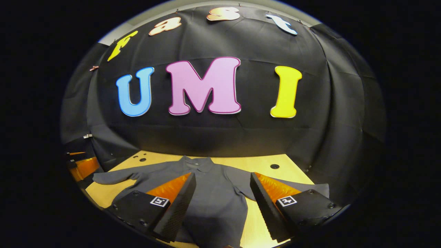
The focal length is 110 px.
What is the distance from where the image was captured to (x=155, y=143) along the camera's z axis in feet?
2.096

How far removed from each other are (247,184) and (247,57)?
658 mm

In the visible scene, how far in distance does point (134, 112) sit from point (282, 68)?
0.890 m

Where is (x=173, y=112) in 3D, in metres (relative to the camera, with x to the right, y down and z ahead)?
(-0.256, -0.086, 0.543)

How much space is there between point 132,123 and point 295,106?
1.020 m

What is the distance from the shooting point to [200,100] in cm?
52.1

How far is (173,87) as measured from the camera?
48.9cm

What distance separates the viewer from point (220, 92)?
498 mm

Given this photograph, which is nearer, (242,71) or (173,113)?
(242,71)

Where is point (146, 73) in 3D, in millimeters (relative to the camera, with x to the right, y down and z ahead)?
(-421, -338, 444)

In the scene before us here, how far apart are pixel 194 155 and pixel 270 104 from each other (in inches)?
22.26

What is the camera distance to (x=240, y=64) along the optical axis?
0.440 metres

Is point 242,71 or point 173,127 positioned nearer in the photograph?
point 242,71

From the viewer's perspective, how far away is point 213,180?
0.415 meters

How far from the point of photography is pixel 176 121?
0.576 metres

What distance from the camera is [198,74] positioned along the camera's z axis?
1.524 feet

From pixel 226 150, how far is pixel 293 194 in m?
0.603

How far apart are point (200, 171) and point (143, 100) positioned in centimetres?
54.4

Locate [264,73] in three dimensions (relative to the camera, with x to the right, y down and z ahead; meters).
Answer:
(0.210, -0.297, 0.452)

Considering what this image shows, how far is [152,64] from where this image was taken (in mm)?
426
